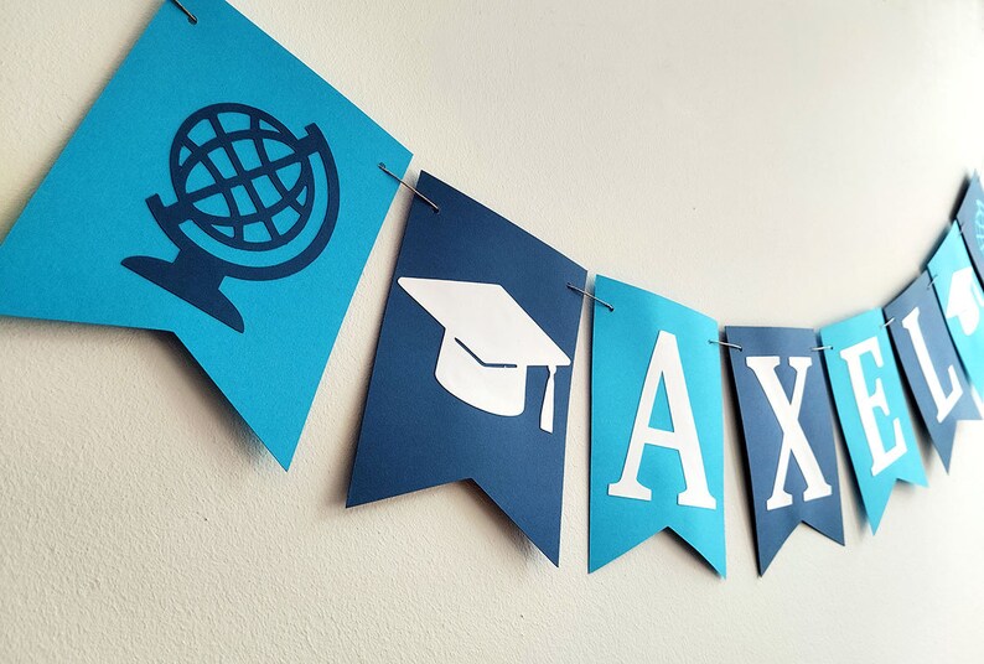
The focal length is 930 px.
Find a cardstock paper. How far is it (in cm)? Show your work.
Location: (471, 367)
Edge pixels: (471, 200), (497, 504)
Size in pixels = sqrt((497 - 471)^2 + (504 - 200)^2) = 305 px
Actual size ≈ 16.6 cm
Distance = focal length * actual size / size in pixels = 930 * 16.6 / 305 = 50.6 cm
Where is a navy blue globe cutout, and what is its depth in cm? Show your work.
Location: (239, 214)
Edge pixels: (180, 296), (309, 125)
Size in pixels = sqrt((309 - 180)^2 + (296 - 125)^2) = 214 px
Actual size ≈ 9.9 cm
Distance = focal length * actual size / size in pixels = 930 * 9.9 / 214 = 43.0 cm
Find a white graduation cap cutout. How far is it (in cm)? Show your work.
Location: (487, 346)
Edge pixels: (408, 276), (553, 430)
Size in pixels = sqrt((553 - 408)^2 + (430 - 276)^2) = 212 px
Actual size ≈ 11.6 cm
Distance = focal length * actual size / size in pixels = 930 * 11.6 / 212 = 50.9 cm
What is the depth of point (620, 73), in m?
0.628
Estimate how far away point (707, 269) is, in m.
0.665
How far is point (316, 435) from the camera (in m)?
0.451
